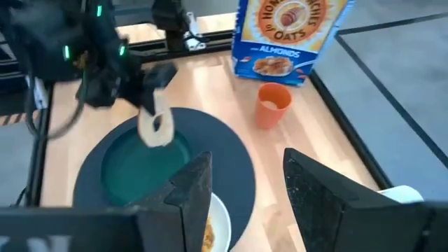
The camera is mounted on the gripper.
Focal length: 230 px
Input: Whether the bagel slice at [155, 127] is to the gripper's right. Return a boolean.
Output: false
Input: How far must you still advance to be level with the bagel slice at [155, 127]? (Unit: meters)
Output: 0.322 m
